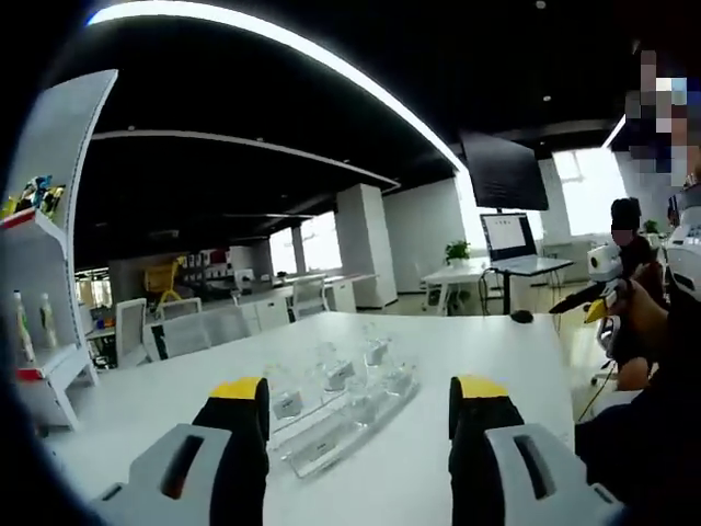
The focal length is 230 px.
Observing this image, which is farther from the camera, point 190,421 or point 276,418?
point 190,421

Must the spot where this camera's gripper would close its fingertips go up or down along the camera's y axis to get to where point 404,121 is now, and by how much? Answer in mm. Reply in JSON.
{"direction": "up", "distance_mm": 1774}

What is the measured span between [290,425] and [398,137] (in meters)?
3.87

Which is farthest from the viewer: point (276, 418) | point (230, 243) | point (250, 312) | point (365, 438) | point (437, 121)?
point (230, 243)

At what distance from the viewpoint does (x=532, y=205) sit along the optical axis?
34.68 inches

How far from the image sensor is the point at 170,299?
182.2 centimetres

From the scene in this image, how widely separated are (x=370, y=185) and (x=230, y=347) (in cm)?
451.8

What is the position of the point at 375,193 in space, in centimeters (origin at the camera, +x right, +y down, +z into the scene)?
(38.1, -159.7, 485.3)

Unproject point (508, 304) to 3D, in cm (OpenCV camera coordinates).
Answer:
(78.3, 19.1, 100.7)

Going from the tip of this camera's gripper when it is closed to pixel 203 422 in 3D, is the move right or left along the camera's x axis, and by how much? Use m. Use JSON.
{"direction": "left", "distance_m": 0.050}

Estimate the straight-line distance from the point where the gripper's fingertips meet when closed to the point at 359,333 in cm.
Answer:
82.0

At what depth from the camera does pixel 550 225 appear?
131.29 inches

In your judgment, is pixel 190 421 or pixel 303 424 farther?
pixel 190 421

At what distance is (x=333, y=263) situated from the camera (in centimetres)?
570.8

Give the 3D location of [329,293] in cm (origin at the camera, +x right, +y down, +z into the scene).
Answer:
(-40.3, 36.9, 326.3)

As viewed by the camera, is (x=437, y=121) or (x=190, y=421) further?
(x=437, y=121)

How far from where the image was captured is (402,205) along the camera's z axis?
547.9 cm

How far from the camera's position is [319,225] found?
5872 millimetres

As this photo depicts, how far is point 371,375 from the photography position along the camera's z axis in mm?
415

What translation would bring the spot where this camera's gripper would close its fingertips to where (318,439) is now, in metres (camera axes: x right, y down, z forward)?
(-0.054, 0.197, 0.138)

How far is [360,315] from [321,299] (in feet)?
6.06

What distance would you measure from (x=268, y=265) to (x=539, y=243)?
21.704ft

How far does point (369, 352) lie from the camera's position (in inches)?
17.53

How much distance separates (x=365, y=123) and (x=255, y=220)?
13.781 feet

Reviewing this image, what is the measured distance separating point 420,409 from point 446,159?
440.6 centimetres

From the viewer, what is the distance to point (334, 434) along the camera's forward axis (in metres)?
0.28

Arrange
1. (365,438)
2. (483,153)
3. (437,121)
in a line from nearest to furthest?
1. (365,438)
2. (483,153)
3. (437,121)
